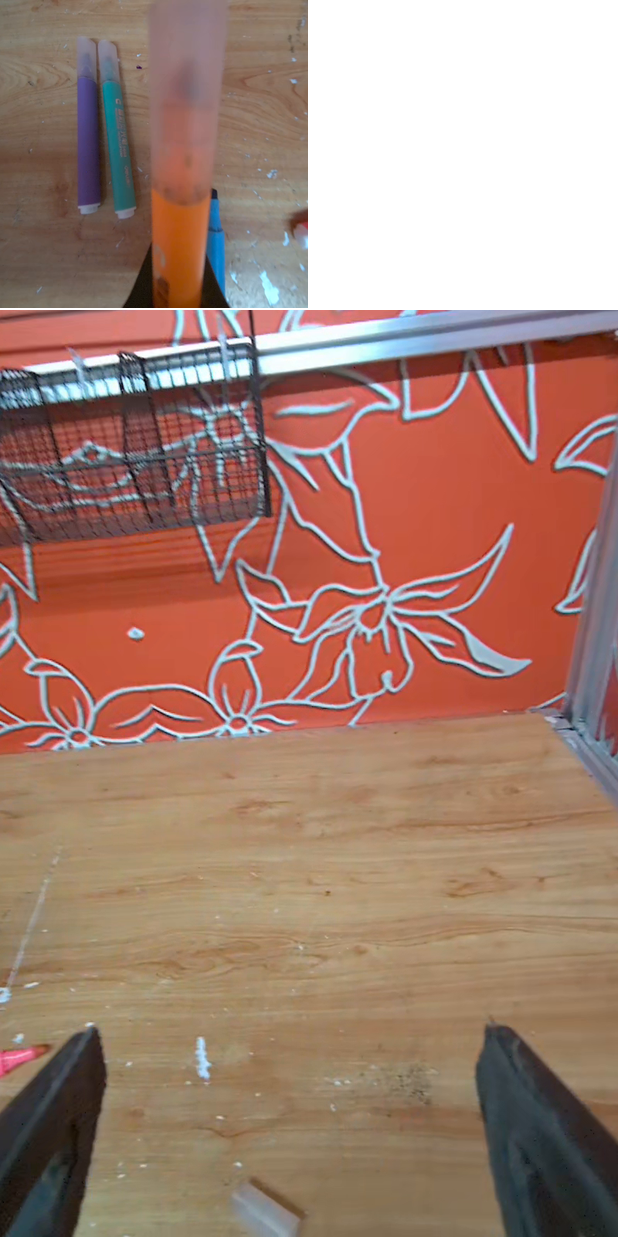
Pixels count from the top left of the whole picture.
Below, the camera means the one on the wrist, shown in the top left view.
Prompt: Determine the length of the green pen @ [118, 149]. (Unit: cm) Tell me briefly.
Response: The estimated length of the green pen @ [118, 149] is 14.1 cm.

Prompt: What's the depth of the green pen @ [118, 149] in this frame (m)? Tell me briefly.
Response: The green pen @ [118, 149] sits 0.131 m from the camera.

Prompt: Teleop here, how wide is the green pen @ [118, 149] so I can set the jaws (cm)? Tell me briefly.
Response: The green pen @ [118, 149] measures 1.5 cm across.

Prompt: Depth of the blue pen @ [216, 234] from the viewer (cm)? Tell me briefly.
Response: Measured from the camera, the blue pen @ [216, 234] is 11.5 cm away.

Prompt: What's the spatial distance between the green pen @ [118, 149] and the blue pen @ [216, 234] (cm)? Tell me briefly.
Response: The distance separating the green pen @ [118, 149] and the blue pen @ [216, 234] is roughly 8.9 cm.

